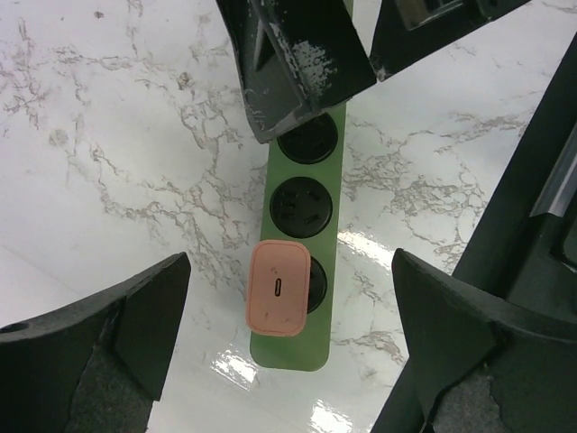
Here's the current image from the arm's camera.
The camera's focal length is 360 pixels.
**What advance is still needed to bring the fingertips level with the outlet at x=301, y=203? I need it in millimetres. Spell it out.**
Fifty-nine millimetres

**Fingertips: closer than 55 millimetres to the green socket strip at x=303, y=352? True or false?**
False

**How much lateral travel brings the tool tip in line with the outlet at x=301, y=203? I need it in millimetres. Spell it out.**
Right seven millimetres

